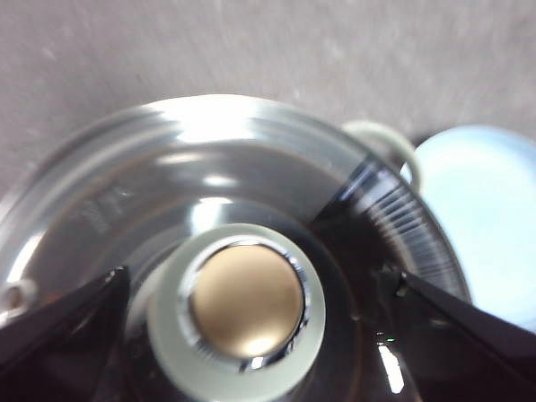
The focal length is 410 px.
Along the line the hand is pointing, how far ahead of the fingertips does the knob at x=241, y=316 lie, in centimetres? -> The knob at x=241, y=316 is 0.6 centimetres ahead.
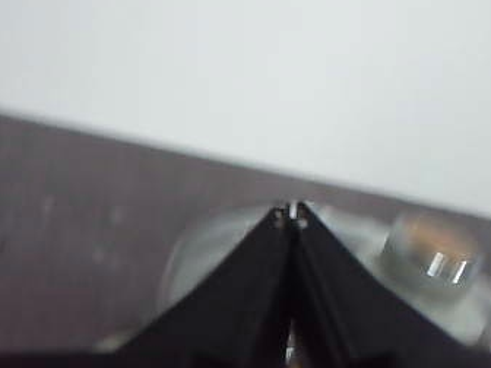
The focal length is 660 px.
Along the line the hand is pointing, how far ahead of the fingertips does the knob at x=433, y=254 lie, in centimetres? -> The knob at x=433, y=254 is 14.5 centimetres ahead.
